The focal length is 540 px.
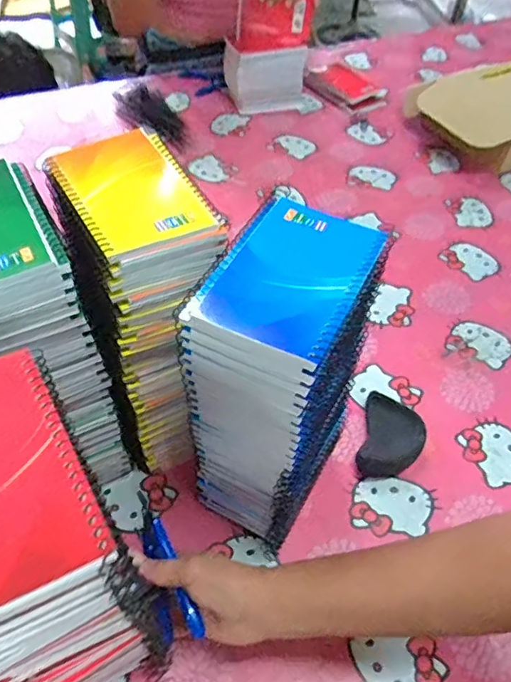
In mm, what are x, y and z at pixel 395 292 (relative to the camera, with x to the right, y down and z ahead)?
(195, -65, 762)

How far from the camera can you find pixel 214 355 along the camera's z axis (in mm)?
333

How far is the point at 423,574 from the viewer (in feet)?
1.143

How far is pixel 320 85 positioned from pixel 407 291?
0.576 metres

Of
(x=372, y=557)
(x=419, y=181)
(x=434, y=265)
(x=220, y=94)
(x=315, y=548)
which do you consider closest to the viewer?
(x=372, y=557)

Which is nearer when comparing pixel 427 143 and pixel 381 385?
pixel 381 385

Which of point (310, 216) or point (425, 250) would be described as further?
point (425, 250)

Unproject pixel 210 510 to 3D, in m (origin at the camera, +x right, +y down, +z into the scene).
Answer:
(-0.046, 0.172, 0.526)

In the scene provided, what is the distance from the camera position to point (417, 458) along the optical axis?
1.905 ft

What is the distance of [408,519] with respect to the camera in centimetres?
53.8

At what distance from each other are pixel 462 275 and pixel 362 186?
0.810 feet

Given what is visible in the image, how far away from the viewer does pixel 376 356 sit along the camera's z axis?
67.6cm

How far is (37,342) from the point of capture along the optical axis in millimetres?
381

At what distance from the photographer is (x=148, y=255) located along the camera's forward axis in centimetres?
38.5

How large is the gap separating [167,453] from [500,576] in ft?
1.061

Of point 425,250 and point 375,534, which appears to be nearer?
point 375,534

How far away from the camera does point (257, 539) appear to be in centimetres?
51.0

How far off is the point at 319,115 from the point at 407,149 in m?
0.197

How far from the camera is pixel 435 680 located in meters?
0.439

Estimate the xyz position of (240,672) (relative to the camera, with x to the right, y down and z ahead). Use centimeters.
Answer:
(-1.3, 28.6, 43.5)

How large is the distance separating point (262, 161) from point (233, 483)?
0.674m

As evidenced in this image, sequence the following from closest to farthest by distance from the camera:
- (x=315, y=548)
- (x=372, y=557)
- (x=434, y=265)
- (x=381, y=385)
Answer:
(x=372, y=557) < (x=315, y=548) < (x=381, y=385) < (x=434, y=265)

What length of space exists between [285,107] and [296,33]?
12.2 centimetres
